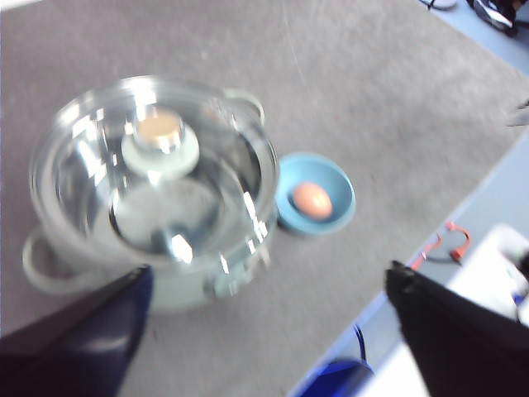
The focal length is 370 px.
Operator: As the image shows it, is the egg at (311, 198) left or right of the lid at (154, 169)?
Options: left | right
Robot: right
Operator: Is the egg at (311, 198) narrow enough relative to a 3 cm gripper opening?
Options: Yes | No
Robot: No
Operator: The lid at (154, 169) doesn't move, so does the egg at (311, 198) have to travel farther from the camera or closer to the camera to get to it?
Options: farther | closer
Robot: closer
